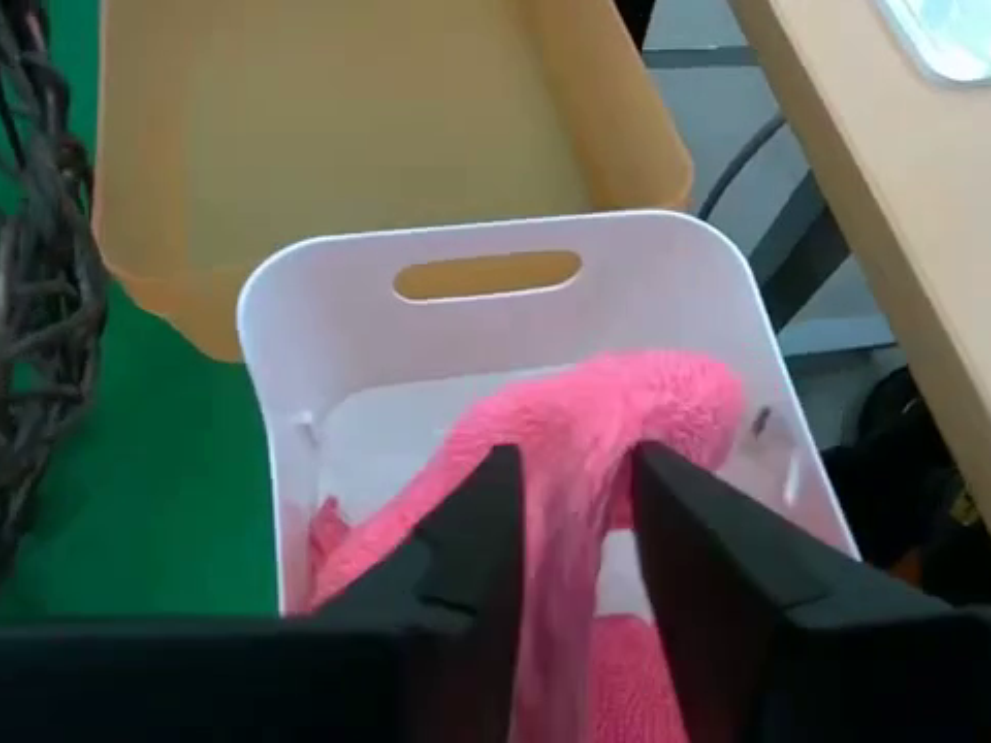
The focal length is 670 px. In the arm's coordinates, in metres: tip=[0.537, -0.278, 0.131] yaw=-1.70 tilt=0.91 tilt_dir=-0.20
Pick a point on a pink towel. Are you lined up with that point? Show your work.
Pink towel: at (570, 422)
Going straight down, the gripper lands at: (568, 482)
Gap right in the image ~ 0.002 m
Gap up in the image ~ 0.011 m
Image right, in the arm's axes = (cos(yaw), sin(yaw)) = (cos(-1.70), sin(-1.70)) = (-0.129, -0.992)
Image up, in the arm's axes = (-sin(yaw), cos(yaw)) = (0.992, -0.129)
Move = gap right * image right + gap up * image up = 0.002 * (-0.129, -0.992) + 0.011 * (0.992, -0.129) = (0.011, -0.003) m
Goal = tip + move = (0.537, -0.278) + (0.011, -0.003) = (0.548, -0.281) m
Distance to move = sqrt(0.011**2 + (-0.003)**2) = 0.011 m
Lined up (within 0.02 m)? 0.011 < 0.02, so yes
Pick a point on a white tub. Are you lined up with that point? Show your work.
White tub: at (345, 310)
Going straight down, the gripper lands at: (568, 482)
Gap right in the image ~ -0.053 m
Gap up in the image ~ 0.079 m
Image right, in the arm's axes = (cos(yaw), sin(yaw)) = (cos(-1.70), sin(-1.70)) = (-0.129, -0.992)
Image up, in the arm's axes = (-sin(yaw), cos(yaw)) = (0.992, -0.129)
Move = gap right * image right + gap up * image up = -0.053 * (-0.129, -0.992) + 0.079 * (0.992, -0.129) = (0.085, 0.042) m
Goal = tip + move = (0.537, -0.278) + (0.085, 0.042) = (0.622, -0.236) m
Distance to move = sqrt(0.085**2 + 0.042**2) = 0.095 m
Lined up (within 0.02 m)? 0.095 >= 0.02, so no
